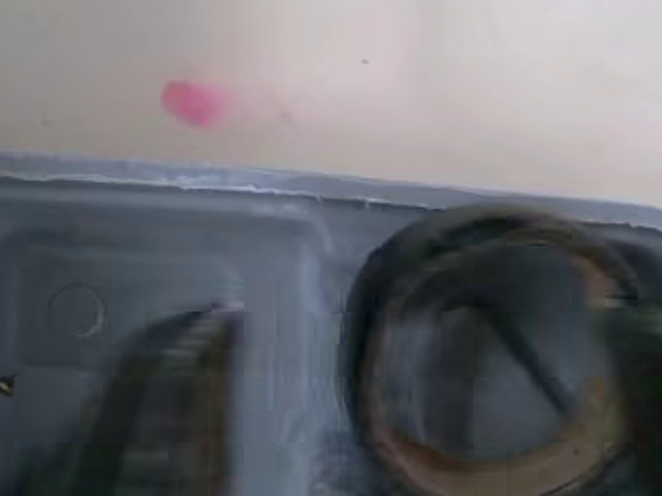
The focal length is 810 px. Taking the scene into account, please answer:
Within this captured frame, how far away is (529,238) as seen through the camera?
4.41 inches

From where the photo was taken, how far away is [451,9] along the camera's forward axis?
0.130 meters

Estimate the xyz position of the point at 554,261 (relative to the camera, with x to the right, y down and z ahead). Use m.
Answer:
(0.032, 0.002, 0.115)

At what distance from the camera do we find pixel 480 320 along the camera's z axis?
11.9 cm

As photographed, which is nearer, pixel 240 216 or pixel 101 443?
pixel 101 443

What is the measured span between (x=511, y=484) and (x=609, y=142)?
5.6cm

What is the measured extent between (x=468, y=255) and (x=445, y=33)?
0.126ft

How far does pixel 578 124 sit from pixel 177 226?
0.213 ft

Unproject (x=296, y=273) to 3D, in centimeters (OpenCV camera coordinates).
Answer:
(-0.5, 0.4, 11.9)

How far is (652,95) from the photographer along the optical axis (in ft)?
0.420

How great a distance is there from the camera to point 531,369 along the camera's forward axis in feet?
0.390

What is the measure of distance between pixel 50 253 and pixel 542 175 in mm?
77

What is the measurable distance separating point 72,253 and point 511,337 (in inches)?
2.63

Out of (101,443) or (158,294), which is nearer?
(101,443)

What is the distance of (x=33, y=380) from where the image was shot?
0.121m

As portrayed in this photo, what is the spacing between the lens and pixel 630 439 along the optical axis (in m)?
0.097

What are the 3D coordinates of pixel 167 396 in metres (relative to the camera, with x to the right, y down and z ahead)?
(-0.016, 0.015, 0.079)

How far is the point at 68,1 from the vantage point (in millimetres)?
128

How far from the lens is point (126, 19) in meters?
0.129

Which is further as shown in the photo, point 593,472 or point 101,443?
point 593,472

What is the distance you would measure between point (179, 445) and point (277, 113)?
7.1 centimetres
